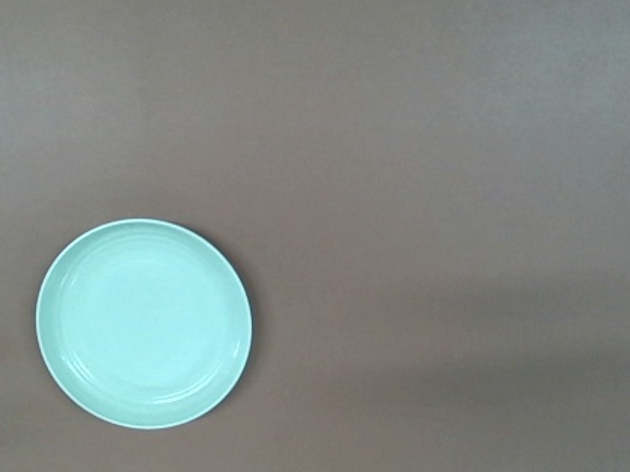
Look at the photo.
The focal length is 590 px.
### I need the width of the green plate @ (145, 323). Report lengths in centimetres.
approximately 19.9cm

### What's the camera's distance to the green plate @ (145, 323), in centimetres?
approximately 55.4cm

